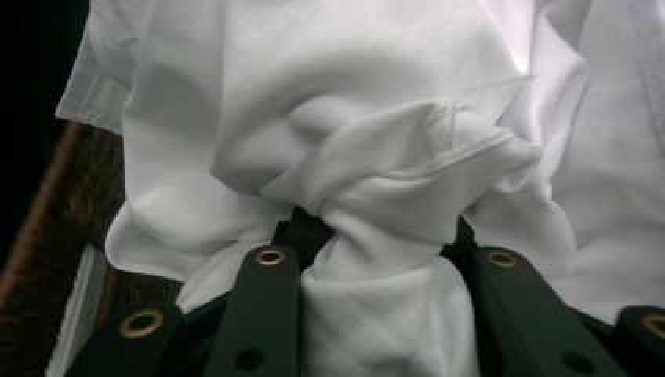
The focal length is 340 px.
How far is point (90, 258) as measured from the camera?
169 millimetres

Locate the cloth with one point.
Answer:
(377, 156)

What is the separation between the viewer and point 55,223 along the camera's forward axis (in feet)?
0.517

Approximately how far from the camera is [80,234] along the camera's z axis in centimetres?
16.9

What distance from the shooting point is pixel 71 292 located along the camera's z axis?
0.154 m

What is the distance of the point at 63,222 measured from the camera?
16.1cm

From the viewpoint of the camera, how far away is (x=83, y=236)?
0.170m
